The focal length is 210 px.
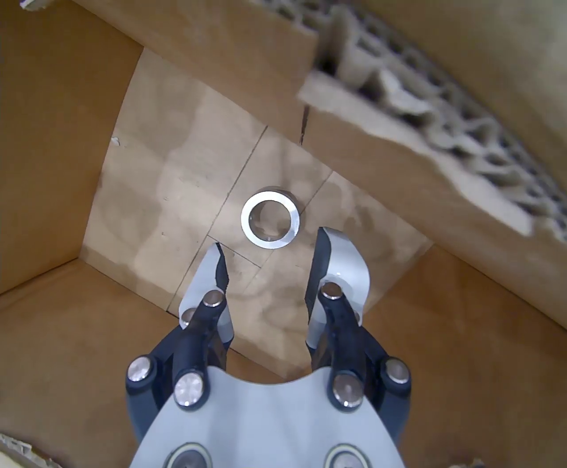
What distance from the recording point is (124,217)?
210 millimetres

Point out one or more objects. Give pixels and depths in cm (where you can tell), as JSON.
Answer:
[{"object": "box floor", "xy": [168, 178], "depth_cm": 19.2}, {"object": "shiny metal ring", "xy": [271, 218]}]

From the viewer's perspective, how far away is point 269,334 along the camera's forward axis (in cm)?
23.7

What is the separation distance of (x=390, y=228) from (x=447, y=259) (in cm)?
4.9

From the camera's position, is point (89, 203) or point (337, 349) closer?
point (337, 349)

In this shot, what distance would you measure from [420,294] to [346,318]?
5.24 inches

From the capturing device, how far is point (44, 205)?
0.149m

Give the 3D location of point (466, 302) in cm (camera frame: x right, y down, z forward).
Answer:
(12.6, 4.4, 13.5)

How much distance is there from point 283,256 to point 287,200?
0.059 m

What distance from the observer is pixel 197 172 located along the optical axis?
187 millimetres

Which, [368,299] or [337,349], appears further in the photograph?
[368,299]

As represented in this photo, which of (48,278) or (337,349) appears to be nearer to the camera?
(337,349)

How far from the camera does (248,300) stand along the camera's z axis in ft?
0.740

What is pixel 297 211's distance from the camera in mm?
170

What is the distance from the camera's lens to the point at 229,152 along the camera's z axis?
17.8 cm

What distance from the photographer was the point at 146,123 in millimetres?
176

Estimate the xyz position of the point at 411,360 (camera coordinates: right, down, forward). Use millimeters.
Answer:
(96, 89, 147)

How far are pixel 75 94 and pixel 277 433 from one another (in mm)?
202
